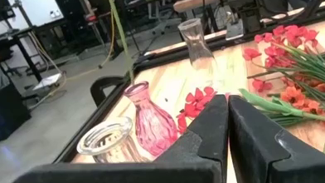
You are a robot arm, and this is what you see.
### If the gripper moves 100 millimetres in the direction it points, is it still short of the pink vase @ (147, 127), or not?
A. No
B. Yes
B. Yes

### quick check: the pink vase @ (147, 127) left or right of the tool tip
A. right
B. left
B. left

